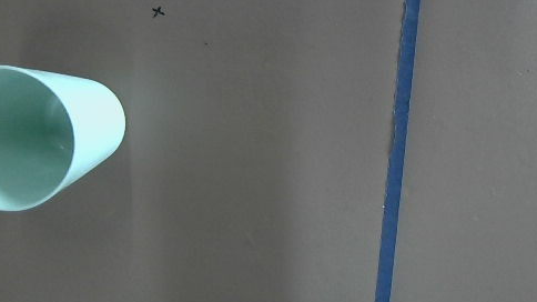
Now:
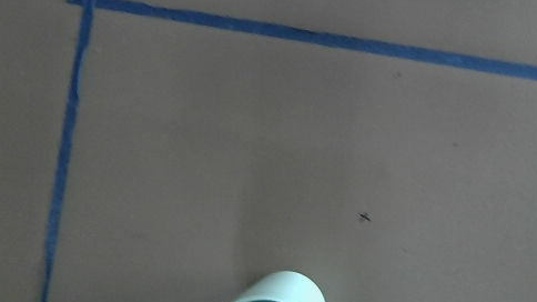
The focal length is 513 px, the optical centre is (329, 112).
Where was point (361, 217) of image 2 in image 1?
[154, 11]
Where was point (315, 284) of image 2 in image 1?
[110, 90]
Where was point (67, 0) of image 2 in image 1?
out of view
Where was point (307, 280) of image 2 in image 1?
[100, 86]
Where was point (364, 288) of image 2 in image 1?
[167, 89]
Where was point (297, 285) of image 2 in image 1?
[73, 78]
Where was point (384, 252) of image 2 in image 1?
[184, 47]
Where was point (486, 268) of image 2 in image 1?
[295, 52]
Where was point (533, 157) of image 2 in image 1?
out of view
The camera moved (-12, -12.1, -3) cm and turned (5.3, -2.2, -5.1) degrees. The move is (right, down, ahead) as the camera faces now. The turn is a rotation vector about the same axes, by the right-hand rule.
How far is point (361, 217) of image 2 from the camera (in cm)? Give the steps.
In image 1: (154, 11)
Lens distortion: small
Corrected for the turn = (154, 11) rotated by (-5.3, 2.2, 5.1) degrees = (185, 47)
Parallax in x = 185 - 361 = -176 px
Pixels from centre = 185 - 329 = -144 px
Depth = (focal length · move right - pixels from centre · move ahead) / parallax = (513 · (-12) - (-144) · (-3)) / (-176) = (-6156 - 432) / (-176) = -6588 / (-176) = 37.4 cm
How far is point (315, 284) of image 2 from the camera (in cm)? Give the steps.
In image 1: (110, 90)
Lens distortion: small
Corrected for the turn = (110, 90) rotated by (-5.3, 2.2, 5.1) degrees = (134, 119)
Parallax in x = 134 - 315 = -181 px
Pixels from centre = 134 - 329 = -195 px
Depth = (focal length · move right - pixels from centre · move ahead) / parallax = (513 · (-12) - (-195) · (-3)) / (-181) = (-6156 - 585) / (-181) = -6741 / (-181) = 37.2 cm
